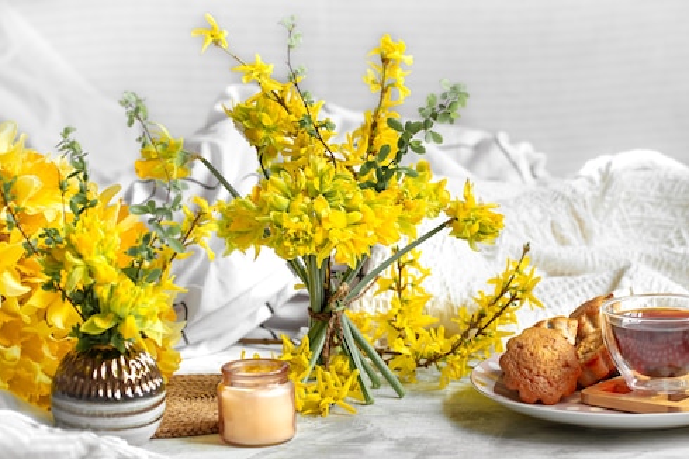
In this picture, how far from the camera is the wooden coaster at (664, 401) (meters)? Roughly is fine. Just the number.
1.45

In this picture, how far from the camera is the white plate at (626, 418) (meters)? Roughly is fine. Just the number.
1.42

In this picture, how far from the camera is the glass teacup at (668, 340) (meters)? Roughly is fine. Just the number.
1.45

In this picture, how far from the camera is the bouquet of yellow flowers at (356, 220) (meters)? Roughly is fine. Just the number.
1.41

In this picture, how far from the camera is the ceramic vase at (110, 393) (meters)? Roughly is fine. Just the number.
1.37

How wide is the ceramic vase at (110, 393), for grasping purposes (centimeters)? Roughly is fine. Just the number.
9

